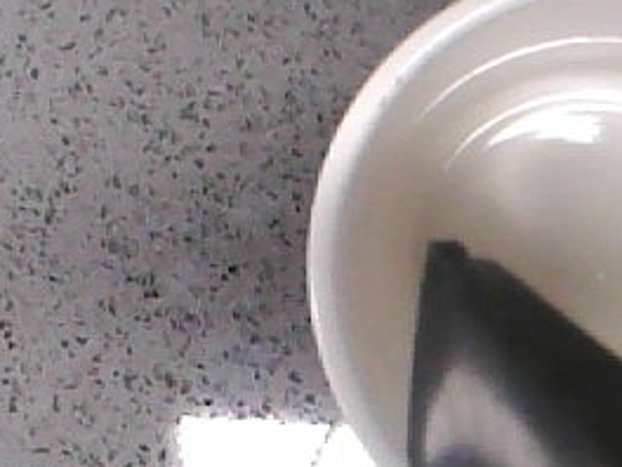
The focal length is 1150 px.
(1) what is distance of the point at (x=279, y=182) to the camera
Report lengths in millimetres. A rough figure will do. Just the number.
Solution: 270
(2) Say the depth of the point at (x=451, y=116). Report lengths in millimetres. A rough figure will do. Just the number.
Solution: 236
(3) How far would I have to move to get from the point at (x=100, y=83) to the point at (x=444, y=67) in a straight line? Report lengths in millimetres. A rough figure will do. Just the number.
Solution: 111
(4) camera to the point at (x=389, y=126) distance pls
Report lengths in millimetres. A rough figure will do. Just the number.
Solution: 191
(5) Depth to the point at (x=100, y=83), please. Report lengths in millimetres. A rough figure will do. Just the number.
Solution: 277
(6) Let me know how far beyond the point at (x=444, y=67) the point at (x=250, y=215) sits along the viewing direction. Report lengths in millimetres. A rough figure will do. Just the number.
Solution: 76
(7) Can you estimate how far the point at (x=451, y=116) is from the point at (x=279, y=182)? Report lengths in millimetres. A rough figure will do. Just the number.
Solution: 50
